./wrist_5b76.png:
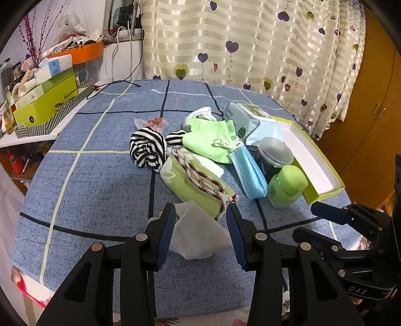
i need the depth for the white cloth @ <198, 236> around 143 millimeters
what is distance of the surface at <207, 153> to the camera around 251 millimeters
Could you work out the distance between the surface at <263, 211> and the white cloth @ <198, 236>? around 134 millimeters
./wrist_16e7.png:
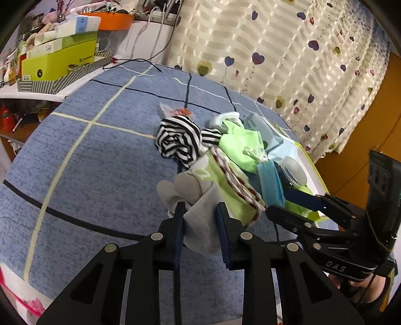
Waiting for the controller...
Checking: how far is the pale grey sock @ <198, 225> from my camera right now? around 104 millimeters
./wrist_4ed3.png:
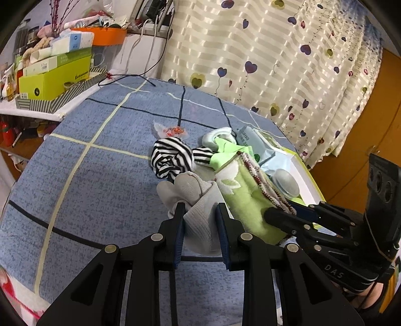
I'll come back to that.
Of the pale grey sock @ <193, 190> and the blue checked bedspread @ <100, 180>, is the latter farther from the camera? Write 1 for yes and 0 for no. 1
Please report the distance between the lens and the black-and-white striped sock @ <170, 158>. around 227 millimeters
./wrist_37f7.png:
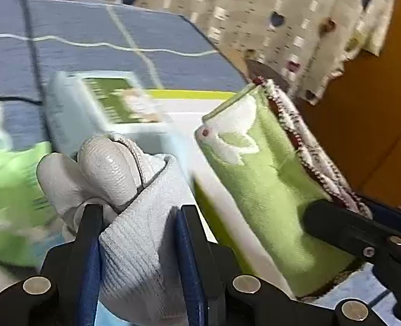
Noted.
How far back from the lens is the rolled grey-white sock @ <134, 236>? around 104 millimeters
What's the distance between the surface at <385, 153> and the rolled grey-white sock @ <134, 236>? around 1114 millimeters
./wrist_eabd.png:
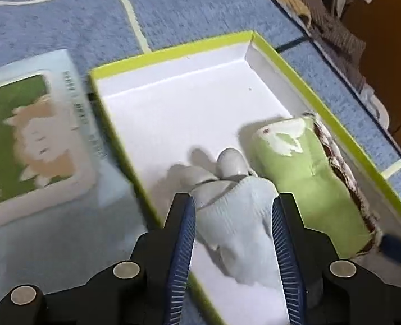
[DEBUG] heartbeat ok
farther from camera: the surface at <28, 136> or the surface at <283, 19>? the surface at <283, 19>
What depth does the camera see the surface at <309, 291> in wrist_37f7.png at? around 173 millimeters
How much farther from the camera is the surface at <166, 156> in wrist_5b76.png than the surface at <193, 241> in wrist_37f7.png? 128 millimeters
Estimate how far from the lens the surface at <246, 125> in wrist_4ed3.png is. around 539 millimeters
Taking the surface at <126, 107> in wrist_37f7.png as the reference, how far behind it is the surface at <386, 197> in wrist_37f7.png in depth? around 745 millimeters
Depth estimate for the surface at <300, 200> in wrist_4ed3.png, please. around 242 millimeters
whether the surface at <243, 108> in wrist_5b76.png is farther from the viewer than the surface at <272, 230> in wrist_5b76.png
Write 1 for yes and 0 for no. 1
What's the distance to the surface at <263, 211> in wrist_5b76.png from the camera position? around 226 millimeters
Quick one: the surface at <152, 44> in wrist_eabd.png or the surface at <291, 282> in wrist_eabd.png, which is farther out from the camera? the surface at <152, 44> in wrist_eabd.png
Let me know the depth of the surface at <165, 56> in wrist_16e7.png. around 536 millimeters
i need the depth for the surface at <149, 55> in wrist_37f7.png around 539 millimeters
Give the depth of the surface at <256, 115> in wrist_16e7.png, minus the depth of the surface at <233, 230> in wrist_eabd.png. 165 millimeters
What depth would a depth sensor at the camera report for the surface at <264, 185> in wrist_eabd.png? around 200 millimeters
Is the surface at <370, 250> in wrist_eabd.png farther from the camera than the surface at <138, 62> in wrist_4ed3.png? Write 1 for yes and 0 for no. 0
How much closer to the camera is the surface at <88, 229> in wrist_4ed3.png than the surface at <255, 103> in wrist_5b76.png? 419 millimeters
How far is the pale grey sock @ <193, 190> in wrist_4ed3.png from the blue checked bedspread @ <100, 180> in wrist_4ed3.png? around 157 millimeters
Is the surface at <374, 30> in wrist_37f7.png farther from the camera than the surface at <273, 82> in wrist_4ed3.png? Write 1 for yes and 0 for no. 1
